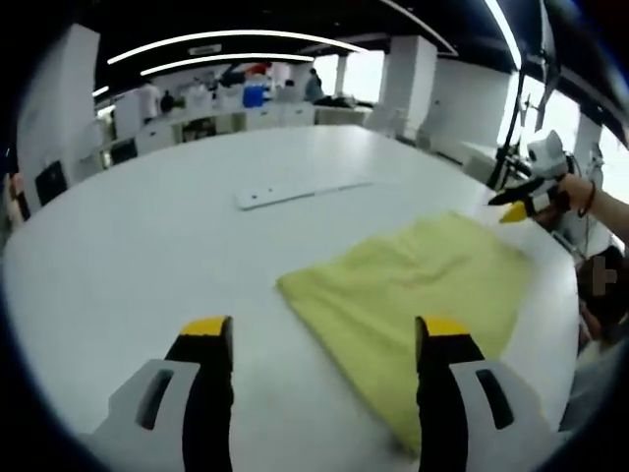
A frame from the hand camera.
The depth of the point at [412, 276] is 0.22 m.
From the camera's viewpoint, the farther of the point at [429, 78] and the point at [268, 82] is the point at [268, 82].
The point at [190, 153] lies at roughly 0.52 m from the camera.
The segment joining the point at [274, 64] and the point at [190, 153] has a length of 6.14 m.
